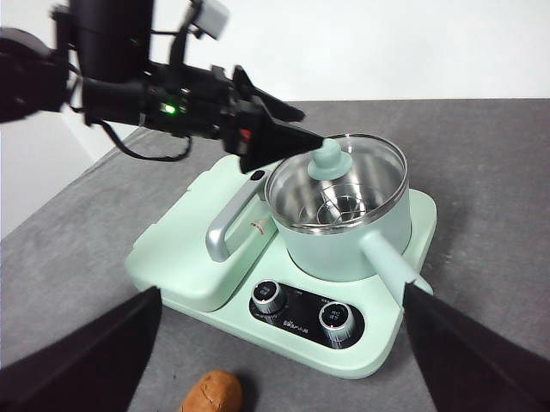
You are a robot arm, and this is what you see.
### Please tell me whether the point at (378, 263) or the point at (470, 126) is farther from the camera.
The point at (470, 126) is farther.

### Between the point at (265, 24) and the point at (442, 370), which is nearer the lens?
I'd say the point at (442, 370).

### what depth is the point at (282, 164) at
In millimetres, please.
Somewhere near 459 mm.

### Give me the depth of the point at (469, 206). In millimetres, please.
528 mm from the camera.

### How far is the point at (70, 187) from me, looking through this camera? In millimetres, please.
I'd say 899 mm.

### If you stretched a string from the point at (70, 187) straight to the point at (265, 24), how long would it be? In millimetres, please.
The distance is about 571 mm.

